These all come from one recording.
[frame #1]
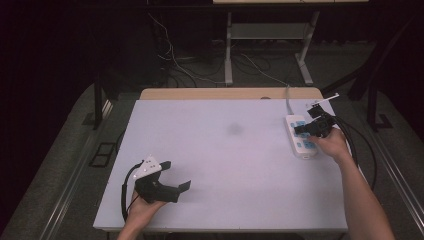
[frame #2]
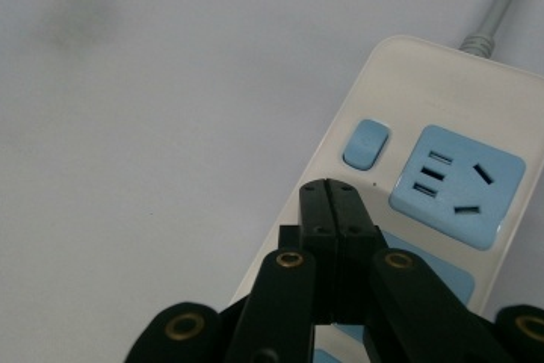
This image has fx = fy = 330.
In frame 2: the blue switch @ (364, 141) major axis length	2 cm
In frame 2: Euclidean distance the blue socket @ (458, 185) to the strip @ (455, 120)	2 cm
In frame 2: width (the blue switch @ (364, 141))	1 cm
